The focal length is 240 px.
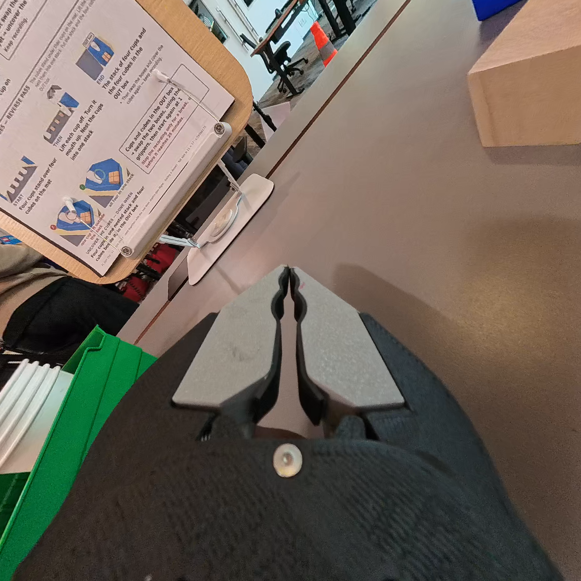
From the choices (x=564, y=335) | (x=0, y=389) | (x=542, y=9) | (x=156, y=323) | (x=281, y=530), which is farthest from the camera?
(x=0, y=389)

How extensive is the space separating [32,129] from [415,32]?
0.489m

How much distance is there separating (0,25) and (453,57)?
467 mm

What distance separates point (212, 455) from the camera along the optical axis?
0.050 m

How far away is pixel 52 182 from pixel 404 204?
1.300 ft

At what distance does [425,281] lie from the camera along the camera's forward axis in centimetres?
15.0

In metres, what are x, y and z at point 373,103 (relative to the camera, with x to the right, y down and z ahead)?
(0.104, -0.233, 0.305)

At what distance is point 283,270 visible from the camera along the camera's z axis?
0.124 metres

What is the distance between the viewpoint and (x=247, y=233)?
0.376 m

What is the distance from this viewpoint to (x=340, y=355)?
78mm

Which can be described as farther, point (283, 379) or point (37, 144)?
point (37, 144)

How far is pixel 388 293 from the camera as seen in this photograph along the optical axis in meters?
0.163

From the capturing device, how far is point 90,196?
30.4cm

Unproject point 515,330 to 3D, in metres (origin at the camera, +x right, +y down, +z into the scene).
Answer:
(0.102, 0.018, 0.111)

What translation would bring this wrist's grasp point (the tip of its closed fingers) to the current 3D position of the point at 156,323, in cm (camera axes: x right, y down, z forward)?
(-25.2, 7.6, 30.8)

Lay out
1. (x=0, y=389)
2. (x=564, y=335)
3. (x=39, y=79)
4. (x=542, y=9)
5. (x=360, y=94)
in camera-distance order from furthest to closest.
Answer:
(x=0, y=389)
(x=360, y=94)
(x=39, y=79)
(x=542, y=9)
(x=564, y=335)

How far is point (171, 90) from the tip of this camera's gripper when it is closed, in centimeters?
29.5

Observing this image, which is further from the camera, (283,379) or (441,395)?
(283,379)

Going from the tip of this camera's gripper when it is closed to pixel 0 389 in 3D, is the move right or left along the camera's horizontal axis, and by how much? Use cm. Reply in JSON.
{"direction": "left", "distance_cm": 232.8}

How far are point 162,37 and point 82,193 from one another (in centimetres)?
20.1

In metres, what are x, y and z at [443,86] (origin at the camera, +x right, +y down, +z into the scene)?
(0.144, -0.192, 0.230)

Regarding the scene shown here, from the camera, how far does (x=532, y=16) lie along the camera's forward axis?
0.411 ft

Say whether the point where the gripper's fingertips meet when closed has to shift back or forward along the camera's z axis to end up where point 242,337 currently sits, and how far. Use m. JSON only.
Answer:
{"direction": "back", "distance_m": 0.069}

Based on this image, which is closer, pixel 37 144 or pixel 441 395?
pixel 441 395

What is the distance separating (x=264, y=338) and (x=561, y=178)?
0.174 meters

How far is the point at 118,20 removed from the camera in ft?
0.873

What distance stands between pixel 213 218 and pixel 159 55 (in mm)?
291
